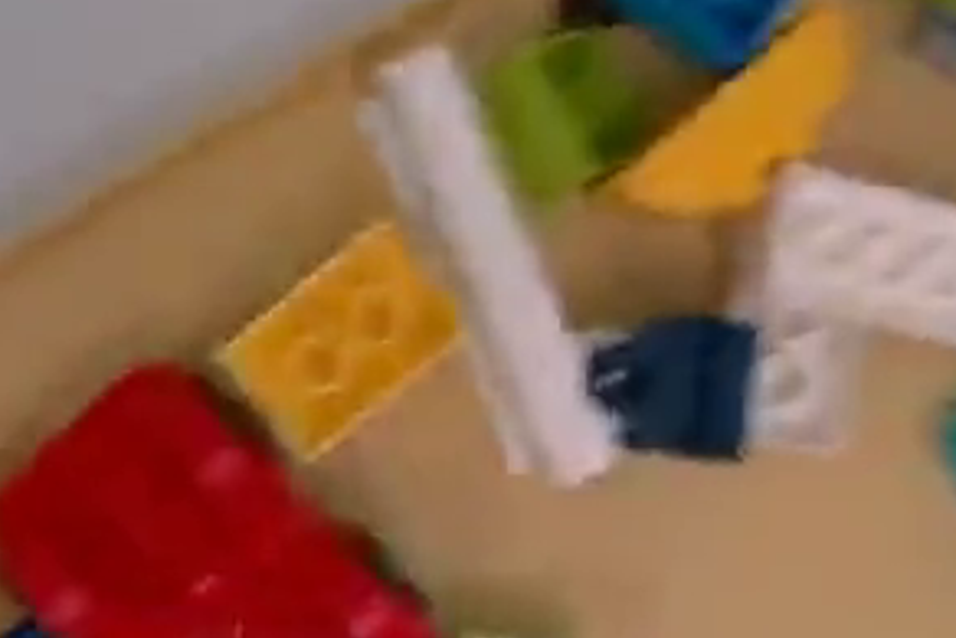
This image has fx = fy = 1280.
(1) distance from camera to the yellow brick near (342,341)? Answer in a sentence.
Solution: The estimated depth of the yellow brick near (342,341) from the camera is 11.1 in.
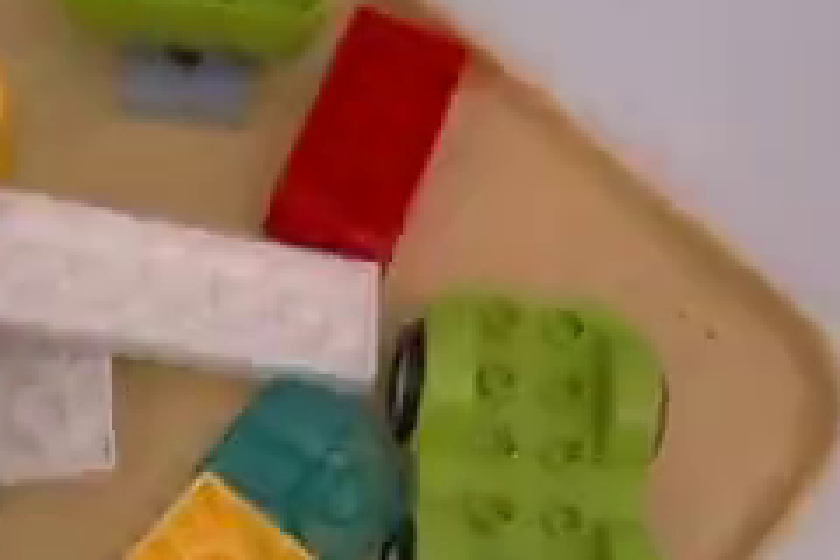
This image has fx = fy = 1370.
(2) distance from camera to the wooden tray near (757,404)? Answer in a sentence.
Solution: The estimated depth of the wooden tray near (757,404) from the camera is 13.9 in.
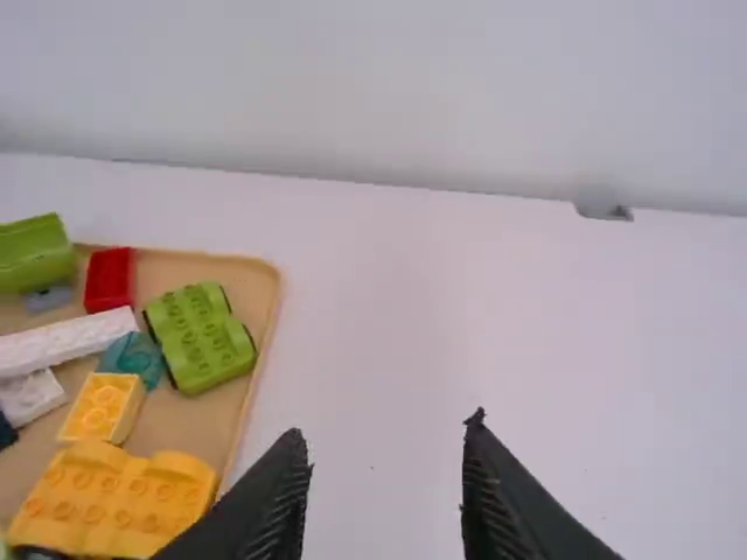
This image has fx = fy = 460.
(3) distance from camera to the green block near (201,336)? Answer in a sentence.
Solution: The estimated depth of the green block near (201,336) from the camera is 13.4 in.
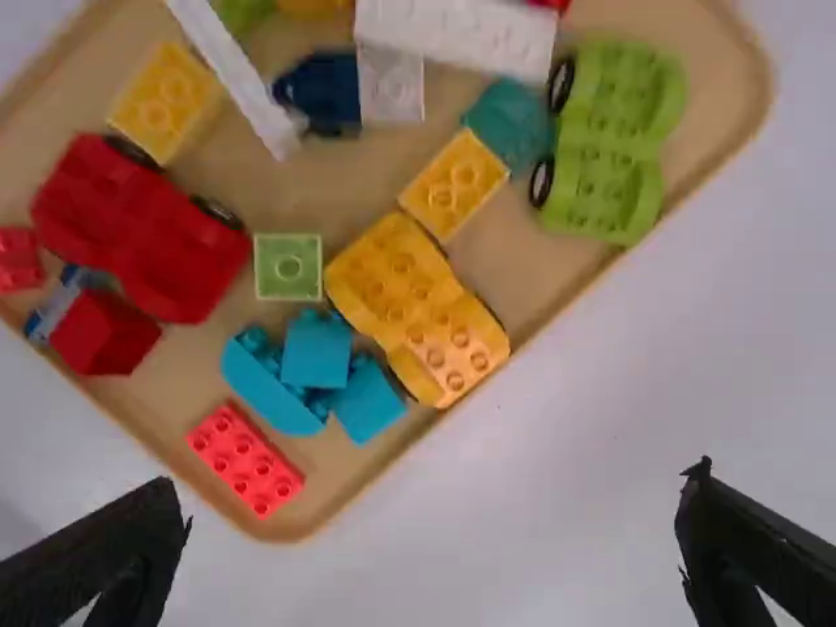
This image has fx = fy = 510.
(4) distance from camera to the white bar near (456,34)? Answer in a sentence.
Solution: The estimated depth of the white bar near (456,34) from the camera is 9.4 in.
